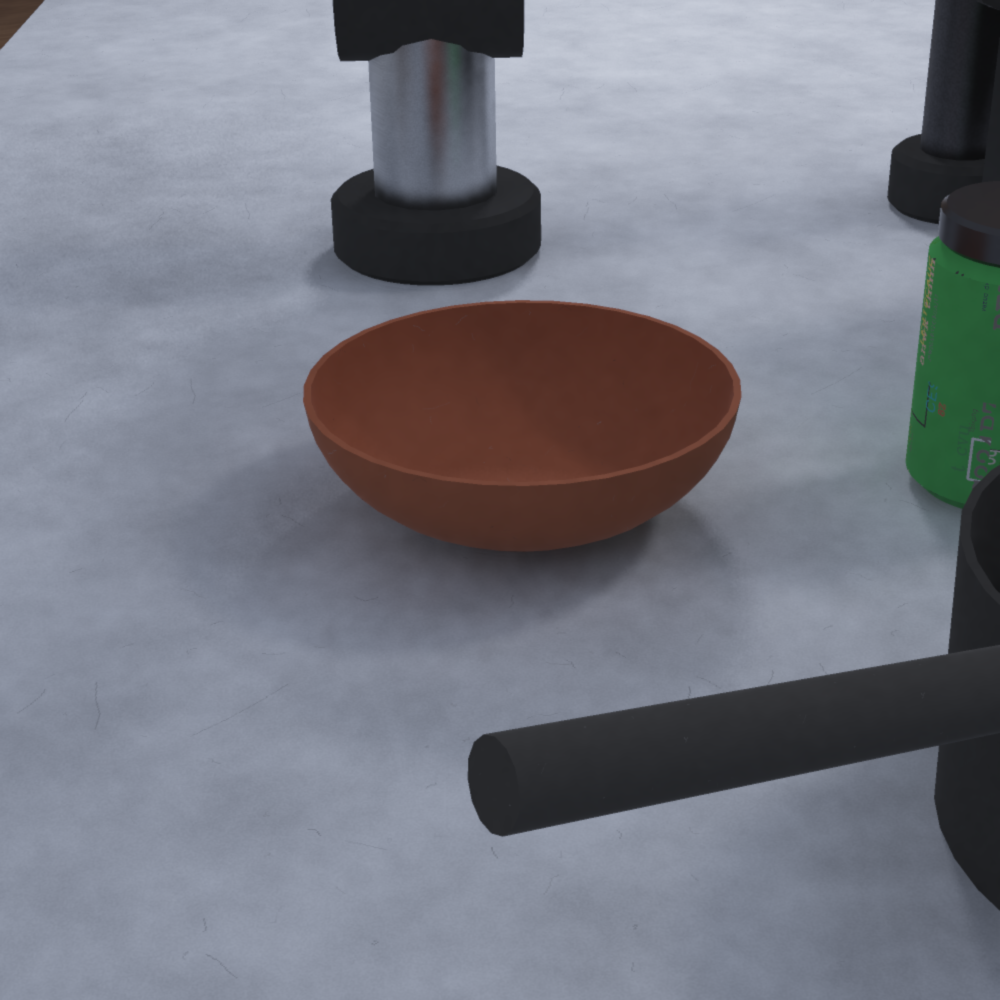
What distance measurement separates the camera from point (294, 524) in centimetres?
70.8

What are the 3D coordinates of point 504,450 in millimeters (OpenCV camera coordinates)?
(2, -21, 753)

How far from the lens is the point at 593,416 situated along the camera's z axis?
0.761m

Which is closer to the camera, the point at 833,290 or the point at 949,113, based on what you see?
the point at 833,290

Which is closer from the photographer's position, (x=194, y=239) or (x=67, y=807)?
(x=67, y=807)

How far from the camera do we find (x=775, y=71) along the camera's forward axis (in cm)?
130.3

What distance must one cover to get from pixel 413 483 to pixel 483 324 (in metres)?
0.159

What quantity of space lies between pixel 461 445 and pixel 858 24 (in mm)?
824

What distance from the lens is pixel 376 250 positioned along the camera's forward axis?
93.0 cm

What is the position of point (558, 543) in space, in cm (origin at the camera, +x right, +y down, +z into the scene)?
(2.2, 1.6, 65.2)

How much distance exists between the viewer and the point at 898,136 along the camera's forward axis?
1.157m

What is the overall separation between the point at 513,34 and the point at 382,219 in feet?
0.386

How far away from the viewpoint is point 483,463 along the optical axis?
74.4 cm

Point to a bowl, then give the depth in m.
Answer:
(522, 420), 0.766 m

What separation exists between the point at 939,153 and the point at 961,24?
0.074m

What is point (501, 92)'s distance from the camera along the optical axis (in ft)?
4.145

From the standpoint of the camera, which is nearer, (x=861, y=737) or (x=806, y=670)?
(x=861, y=737)

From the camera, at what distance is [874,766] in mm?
562
